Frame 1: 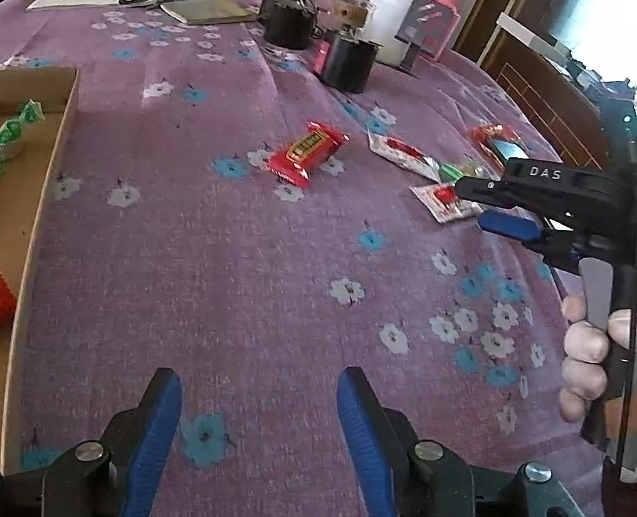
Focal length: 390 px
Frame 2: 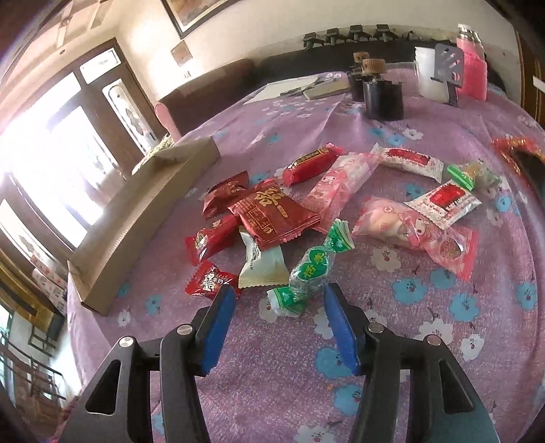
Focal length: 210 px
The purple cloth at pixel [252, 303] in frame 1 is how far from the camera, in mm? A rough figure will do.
About 194 millimetres.
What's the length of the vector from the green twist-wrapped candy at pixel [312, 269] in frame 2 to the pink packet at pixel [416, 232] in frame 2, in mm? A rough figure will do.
Looks like 72 millimetres.
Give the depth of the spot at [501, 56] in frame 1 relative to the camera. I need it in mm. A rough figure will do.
1263 millimetres.
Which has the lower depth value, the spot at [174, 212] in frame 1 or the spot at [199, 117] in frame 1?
Closer: the spot at [174, 212] in frame 1
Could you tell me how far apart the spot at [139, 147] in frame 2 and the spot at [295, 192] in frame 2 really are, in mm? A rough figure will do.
About 3433 millimetres, straight-line.
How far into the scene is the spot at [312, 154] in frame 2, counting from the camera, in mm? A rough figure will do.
204 millimetres or so.
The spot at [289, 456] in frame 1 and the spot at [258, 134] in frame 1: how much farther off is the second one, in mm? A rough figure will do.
Approximately 132 millimetres.
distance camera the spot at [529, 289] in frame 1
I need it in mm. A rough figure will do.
The depth is 294 millimetres.
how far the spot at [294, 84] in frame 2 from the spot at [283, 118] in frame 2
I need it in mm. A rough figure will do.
Close to 293 millimetres.
